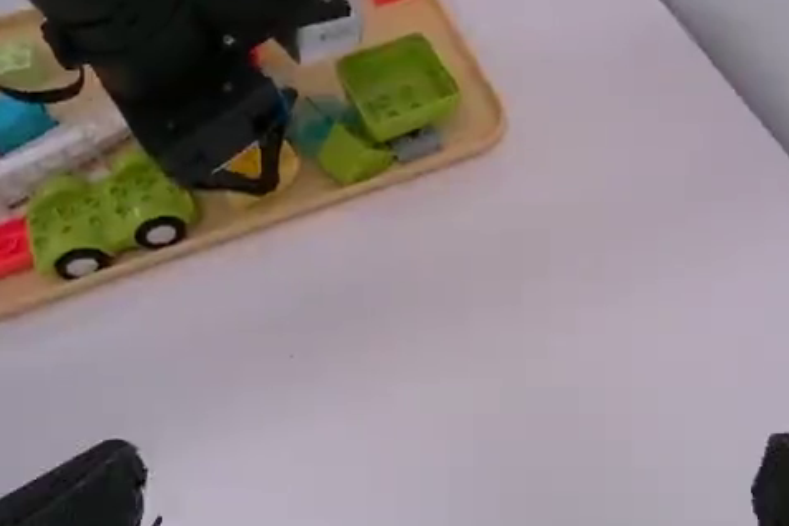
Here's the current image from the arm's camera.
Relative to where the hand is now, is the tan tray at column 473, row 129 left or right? Right
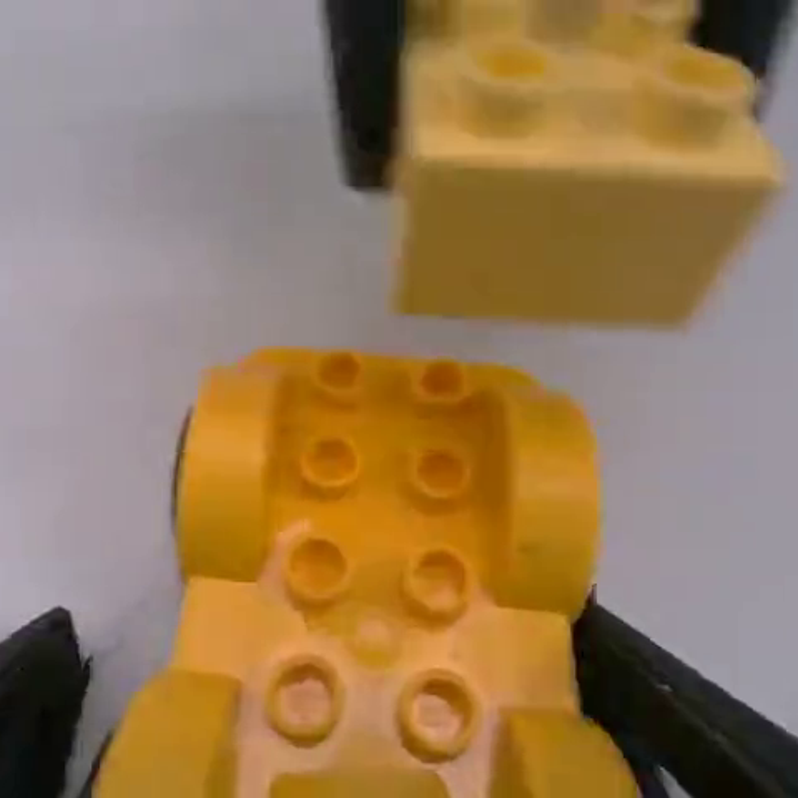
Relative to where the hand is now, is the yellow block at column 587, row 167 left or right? Right
